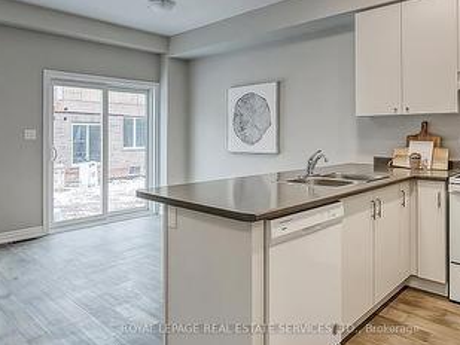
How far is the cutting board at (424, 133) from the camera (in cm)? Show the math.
Endpoints: (406, 139), (442, 139)
Physical size ≈ 32.6 cm
Apparent size = 442 − 406 = 36 px
Focal length ≈ 370 px
Depth = focal length × physical size ÷ apparent size = 370 × 32.6 ÷ 36 = 335.1 cm
